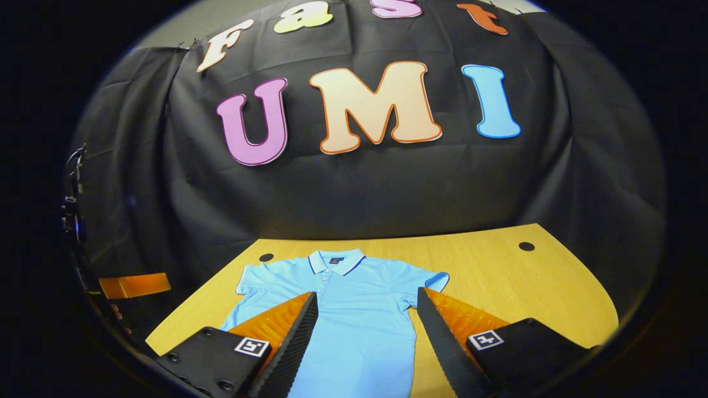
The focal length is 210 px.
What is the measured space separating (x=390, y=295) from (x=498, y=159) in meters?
0.566

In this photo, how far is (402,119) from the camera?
0.537m

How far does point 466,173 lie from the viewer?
0.558 metres

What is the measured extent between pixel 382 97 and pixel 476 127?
305 millimetres

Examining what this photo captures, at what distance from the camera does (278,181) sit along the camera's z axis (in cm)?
64.6

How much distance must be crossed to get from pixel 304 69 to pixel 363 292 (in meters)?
0.739

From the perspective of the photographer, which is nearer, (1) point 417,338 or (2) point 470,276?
(1) point 417,338

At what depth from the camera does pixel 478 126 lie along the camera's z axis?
50.8 cm

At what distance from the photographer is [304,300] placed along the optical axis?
0.405ft

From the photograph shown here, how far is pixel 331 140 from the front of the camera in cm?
57.7

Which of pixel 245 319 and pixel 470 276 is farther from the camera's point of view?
pixel 470 276

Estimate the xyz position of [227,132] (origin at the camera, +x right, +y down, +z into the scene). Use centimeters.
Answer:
(-45.2, -27.0, 58.6)

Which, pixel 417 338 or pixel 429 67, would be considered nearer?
pixel 417 338

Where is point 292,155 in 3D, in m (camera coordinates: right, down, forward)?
(-0.194, -0.154, 0.608)

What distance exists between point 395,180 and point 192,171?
816 millimetres

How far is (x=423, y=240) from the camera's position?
1.965 feet

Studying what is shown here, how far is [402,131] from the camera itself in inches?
21.58

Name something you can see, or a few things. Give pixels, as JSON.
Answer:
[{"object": "table", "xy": [529, 288]}]
